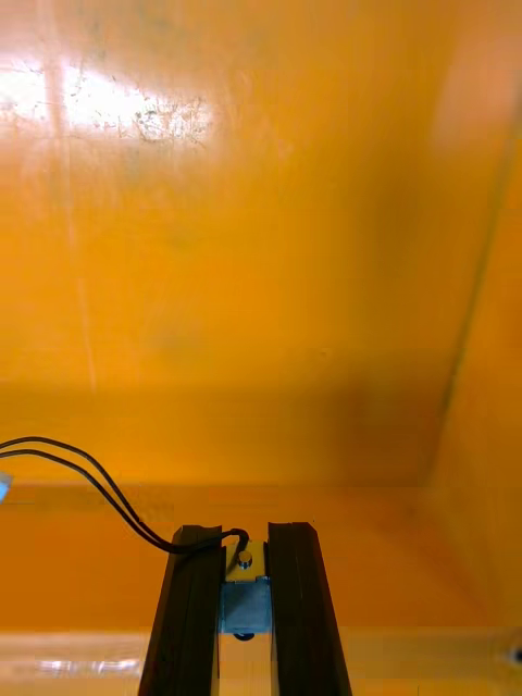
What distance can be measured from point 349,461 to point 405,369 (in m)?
0.05

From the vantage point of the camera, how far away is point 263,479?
19.8 centimetres

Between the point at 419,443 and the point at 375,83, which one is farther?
the point at 419,443

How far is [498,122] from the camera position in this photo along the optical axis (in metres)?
0.14

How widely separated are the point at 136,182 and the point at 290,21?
6.8cm

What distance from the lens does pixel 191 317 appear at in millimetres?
164

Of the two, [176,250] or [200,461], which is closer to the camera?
[176,250]

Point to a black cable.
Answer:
(97, 485)

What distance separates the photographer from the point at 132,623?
14.7 cm

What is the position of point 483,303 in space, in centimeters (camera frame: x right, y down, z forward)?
(8.9, -1.3, 16.3)

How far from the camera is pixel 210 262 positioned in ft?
0.51

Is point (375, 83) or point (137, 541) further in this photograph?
point (137, 541)

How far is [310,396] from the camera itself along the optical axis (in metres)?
0.18

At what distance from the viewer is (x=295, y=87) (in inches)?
5.27

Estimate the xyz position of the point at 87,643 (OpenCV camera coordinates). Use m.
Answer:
(-0.056, 0.105, 0.145)

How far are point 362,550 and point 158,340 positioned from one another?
0.12m

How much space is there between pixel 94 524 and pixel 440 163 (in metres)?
0.20

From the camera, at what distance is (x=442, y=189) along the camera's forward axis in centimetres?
14.8
